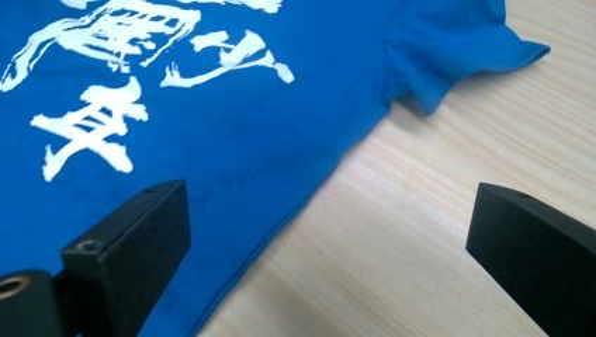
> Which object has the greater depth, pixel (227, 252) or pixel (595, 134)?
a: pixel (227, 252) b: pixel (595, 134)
b
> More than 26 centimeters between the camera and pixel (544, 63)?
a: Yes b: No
b
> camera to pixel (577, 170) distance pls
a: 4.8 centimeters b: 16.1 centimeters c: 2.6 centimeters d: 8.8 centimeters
b
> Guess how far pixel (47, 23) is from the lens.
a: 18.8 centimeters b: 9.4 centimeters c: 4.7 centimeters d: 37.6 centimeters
a
